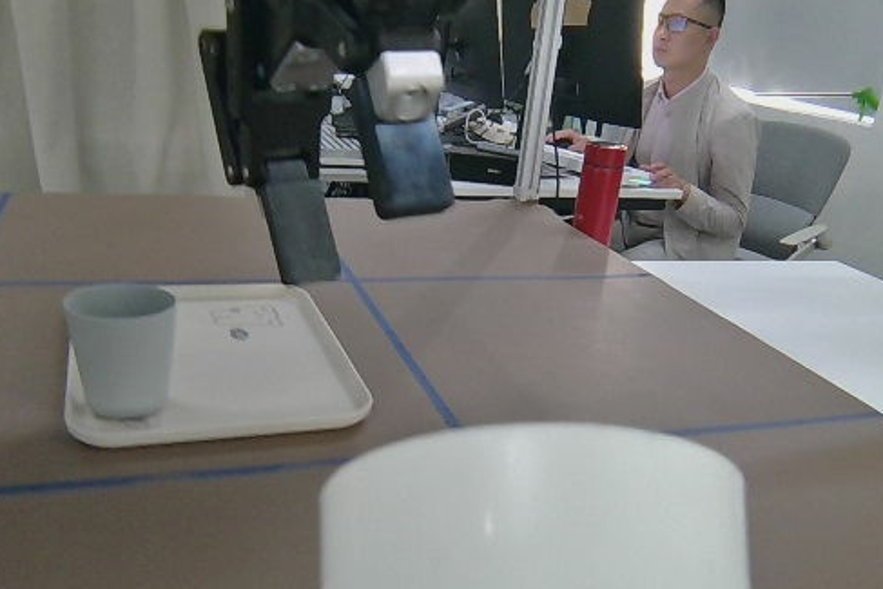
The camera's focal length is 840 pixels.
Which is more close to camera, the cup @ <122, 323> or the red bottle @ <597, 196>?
the cup
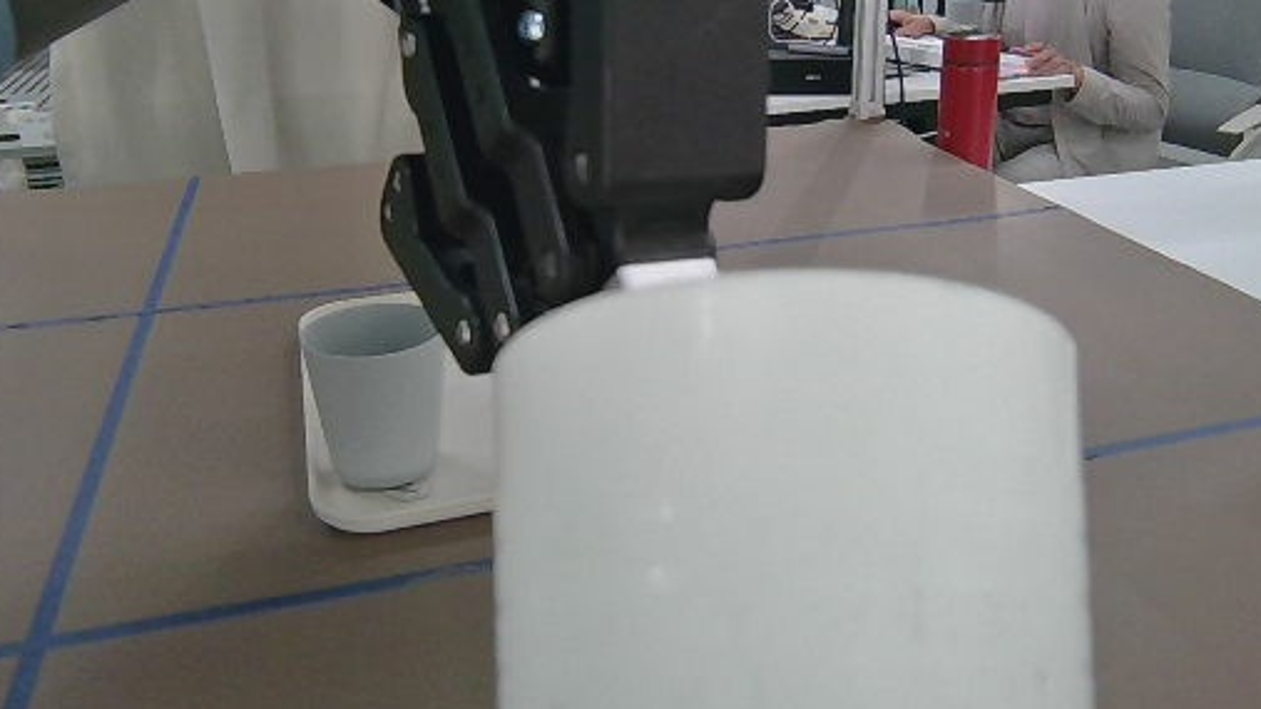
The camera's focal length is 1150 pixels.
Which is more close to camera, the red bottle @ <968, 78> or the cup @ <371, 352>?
the cup
